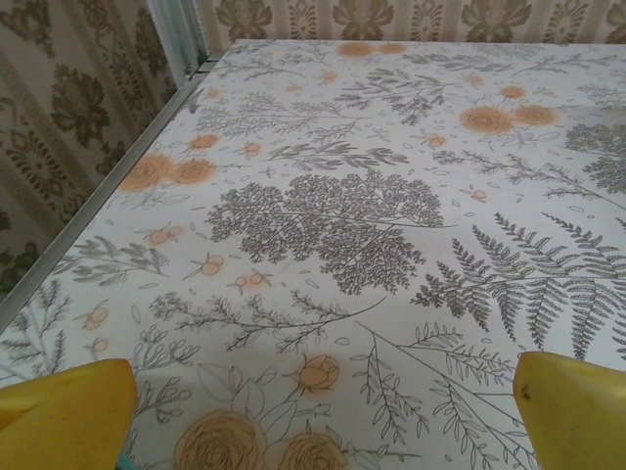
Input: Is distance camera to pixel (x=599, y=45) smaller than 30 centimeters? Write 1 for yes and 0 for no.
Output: 0
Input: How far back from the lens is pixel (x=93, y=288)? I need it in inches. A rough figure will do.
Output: About 9 inches.
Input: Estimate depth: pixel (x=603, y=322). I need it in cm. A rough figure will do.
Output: About 19 centimeters.
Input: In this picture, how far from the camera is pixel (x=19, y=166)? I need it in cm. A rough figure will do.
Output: About 29 centimeters.
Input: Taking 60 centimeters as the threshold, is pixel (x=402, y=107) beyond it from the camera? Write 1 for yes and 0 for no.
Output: 0
